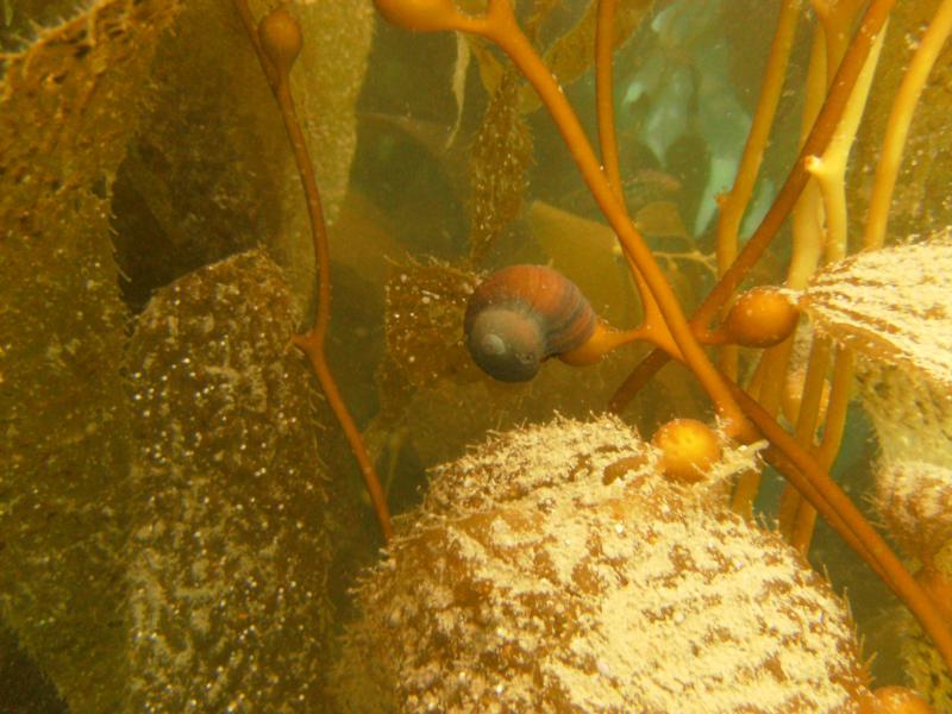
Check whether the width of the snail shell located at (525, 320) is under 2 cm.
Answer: no
